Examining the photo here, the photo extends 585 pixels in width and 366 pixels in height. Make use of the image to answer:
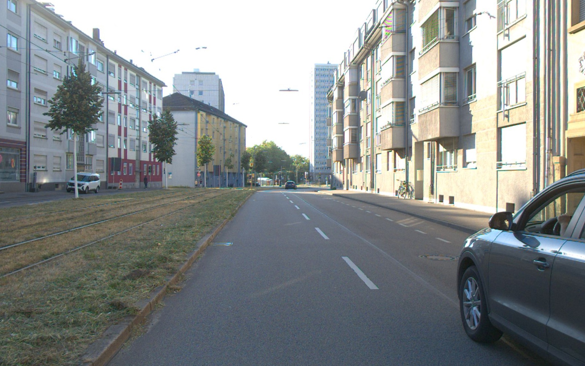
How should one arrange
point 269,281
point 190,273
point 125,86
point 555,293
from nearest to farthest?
point 555,293 < point 269,281 < point 190,273 < point 125,86

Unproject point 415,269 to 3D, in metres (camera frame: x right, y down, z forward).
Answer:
(1.98, 1.32, 8.83)

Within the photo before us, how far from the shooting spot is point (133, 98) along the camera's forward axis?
7456 cm

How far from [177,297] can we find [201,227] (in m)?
7.82

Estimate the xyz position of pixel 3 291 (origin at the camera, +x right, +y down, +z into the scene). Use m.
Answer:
(-3.61, 1.29, 6.87)

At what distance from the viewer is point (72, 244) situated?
11504 millimetres

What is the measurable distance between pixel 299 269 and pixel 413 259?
2.36m

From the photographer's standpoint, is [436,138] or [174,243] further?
[436,138]

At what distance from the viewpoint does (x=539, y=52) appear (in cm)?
1694

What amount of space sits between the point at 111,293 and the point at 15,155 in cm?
4463

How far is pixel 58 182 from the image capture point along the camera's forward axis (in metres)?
52.3

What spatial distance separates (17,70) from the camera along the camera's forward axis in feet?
145

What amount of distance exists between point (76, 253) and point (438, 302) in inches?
262

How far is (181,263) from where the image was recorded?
8822 mm

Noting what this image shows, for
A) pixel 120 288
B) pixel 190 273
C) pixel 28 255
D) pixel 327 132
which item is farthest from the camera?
pixel 327 132

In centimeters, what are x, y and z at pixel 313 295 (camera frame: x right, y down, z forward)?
(27, 138, 706)

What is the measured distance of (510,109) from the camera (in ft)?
62.6

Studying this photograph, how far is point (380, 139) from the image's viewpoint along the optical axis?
42242mm

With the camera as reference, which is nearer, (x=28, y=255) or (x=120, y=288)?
(x=120, y=288)

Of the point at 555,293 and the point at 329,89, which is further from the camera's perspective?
the point at 329,89

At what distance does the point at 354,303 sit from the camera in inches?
261

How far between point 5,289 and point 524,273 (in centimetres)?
627

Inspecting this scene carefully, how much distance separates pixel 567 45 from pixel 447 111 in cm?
861
